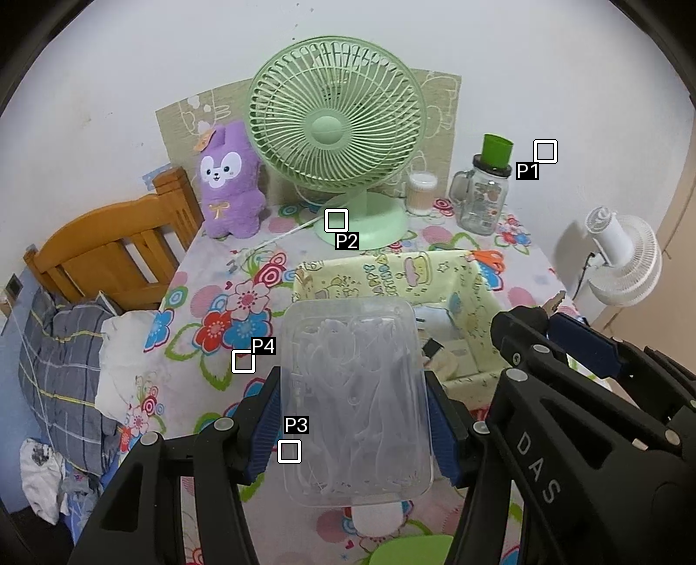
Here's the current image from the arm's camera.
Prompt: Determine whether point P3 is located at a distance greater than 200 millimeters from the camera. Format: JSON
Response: {"estimate": false}

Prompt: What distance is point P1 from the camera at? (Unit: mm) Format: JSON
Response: {"estimate_mm": 429}

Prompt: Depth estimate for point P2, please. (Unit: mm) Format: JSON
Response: {"estimate_mm": 451}

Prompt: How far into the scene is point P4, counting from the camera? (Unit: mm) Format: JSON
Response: {"estimate_mm": 312}

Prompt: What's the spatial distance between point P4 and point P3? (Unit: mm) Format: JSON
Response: {"estimate_mm": 243}

